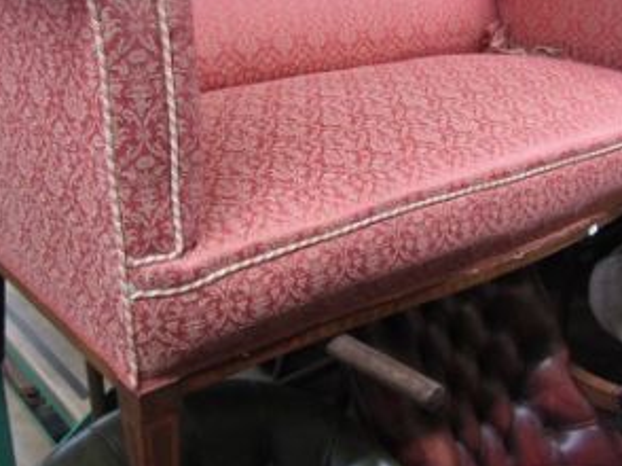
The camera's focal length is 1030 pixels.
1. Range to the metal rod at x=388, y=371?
1.53 m
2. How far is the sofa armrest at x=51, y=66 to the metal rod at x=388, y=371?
0.65 m
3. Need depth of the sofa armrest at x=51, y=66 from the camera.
1.28 m
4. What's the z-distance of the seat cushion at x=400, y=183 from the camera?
1.49 m
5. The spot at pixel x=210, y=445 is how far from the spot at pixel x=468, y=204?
0.74 m
